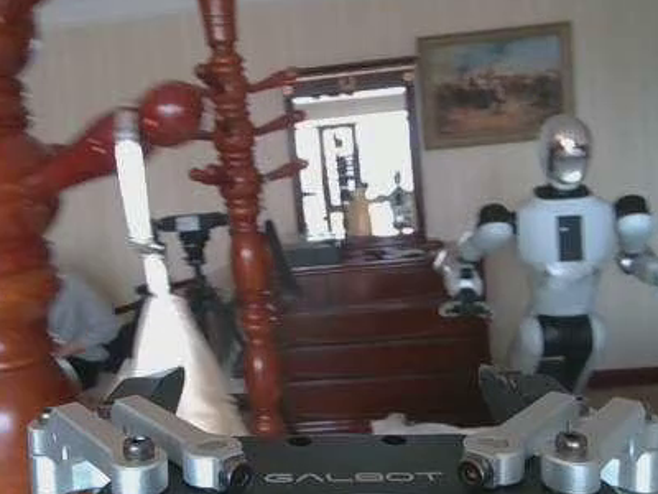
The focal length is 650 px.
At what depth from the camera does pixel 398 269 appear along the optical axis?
3.190m

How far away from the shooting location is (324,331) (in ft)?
10.594

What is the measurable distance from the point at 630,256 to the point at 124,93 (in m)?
2.737

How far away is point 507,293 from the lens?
3581 millimetres

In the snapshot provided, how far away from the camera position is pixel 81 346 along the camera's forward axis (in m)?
2.975

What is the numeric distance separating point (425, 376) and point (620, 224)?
1.491 meters

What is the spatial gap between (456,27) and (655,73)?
106.9 centimetres

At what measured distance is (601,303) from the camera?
3.641 metres

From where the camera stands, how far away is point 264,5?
350.6 centimetres

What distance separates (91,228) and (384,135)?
176.2 cm

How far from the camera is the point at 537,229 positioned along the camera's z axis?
1995mm

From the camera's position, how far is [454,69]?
348.9 centimetres

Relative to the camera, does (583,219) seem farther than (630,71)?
No

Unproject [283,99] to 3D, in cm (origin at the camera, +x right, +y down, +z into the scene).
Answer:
(-24.7, -80.6, 352.0)

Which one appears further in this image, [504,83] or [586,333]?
[504,83]

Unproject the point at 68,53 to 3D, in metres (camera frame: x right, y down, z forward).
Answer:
(-1.485, -1.103, 3.592)
